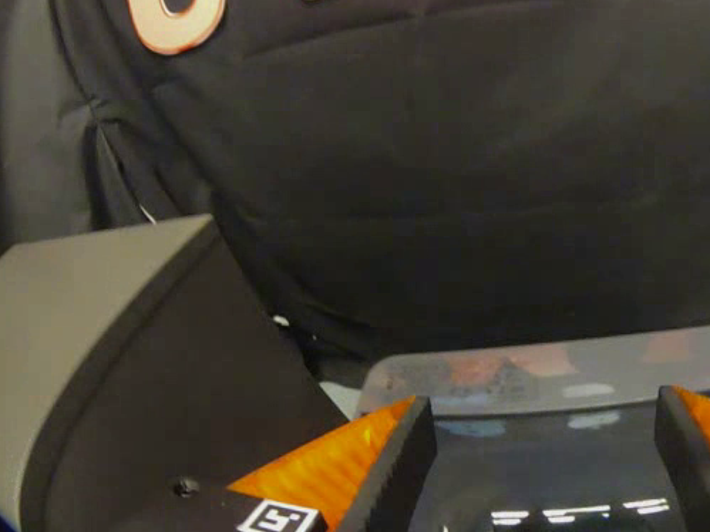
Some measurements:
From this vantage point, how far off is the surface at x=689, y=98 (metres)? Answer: 0.516 m
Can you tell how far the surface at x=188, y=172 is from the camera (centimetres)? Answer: 104.9 cm
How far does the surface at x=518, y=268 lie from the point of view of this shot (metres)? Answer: 0.868 m
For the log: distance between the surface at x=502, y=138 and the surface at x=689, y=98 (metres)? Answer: 0.318 m
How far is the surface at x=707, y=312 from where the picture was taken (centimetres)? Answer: 78.6 cm
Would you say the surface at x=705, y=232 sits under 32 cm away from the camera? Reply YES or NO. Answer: NO
